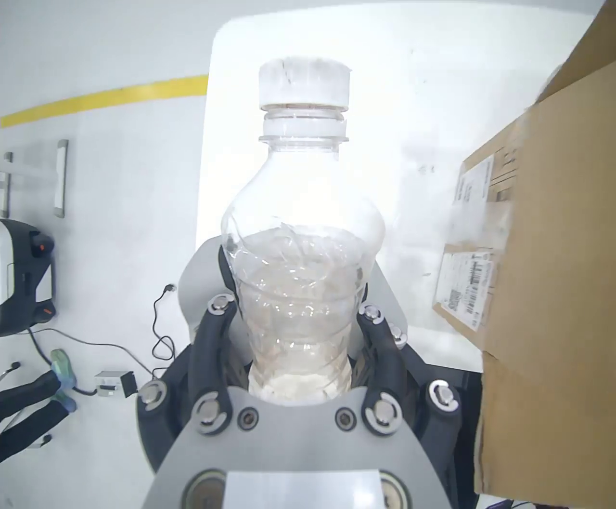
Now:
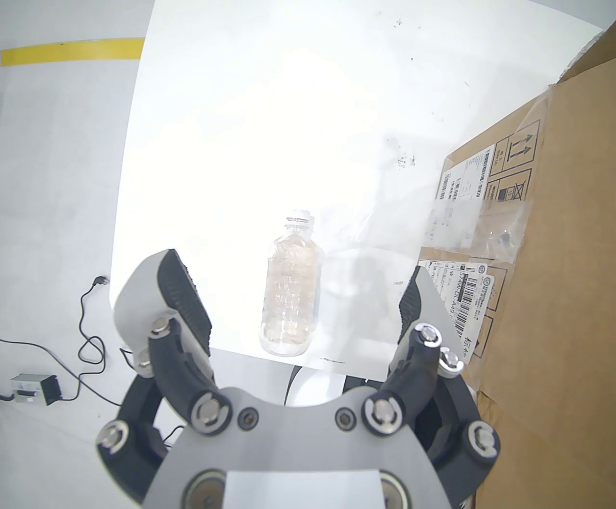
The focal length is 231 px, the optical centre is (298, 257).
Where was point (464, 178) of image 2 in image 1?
[474, 182]
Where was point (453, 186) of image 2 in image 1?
[467, 188]
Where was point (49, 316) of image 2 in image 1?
[128, 320]
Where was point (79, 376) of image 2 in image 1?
[152, 371]
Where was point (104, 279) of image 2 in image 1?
[172, 287]
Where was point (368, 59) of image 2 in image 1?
[386, 87]
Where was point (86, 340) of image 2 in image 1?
[159, 339]
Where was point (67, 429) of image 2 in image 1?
hidden
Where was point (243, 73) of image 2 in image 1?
hidden
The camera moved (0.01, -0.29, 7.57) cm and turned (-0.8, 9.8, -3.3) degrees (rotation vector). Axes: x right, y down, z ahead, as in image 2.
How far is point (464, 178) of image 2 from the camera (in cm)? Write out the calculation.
In image 1: (474, 182)
Lens distortion: too large to triangulate
Estimated depth: about 23.7 cm
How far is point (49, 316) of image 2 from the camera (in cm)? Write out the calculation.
In image 1: (128, 320)
Lens distortion: too large to triangulate
Estimated depth: about 101.3 cm
